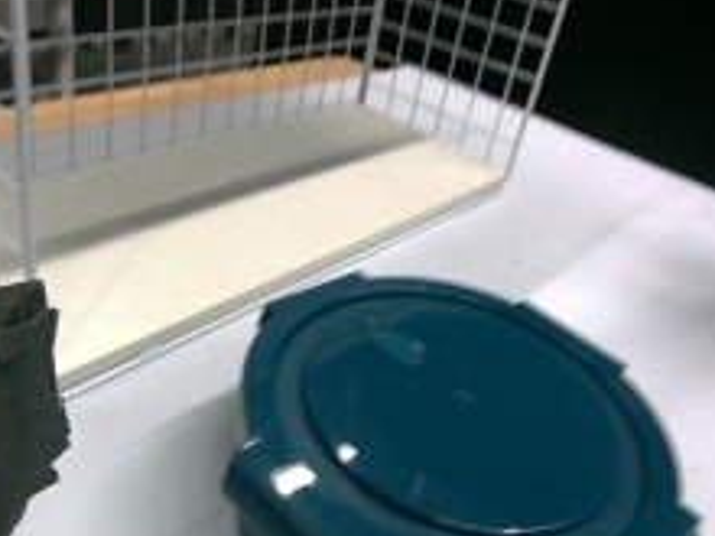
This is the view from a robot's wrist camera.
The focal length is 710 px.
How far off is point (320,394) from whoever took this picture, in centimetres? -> roughly 22.1 cm
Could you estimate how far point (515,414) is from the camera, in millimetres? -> roughly 234 mm
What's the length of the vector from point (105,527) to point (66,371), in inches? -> roughly 2.8 in
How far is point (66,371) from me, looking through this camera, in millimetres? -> roughly 282 mm
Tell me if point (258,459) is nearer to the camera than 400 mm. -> yes
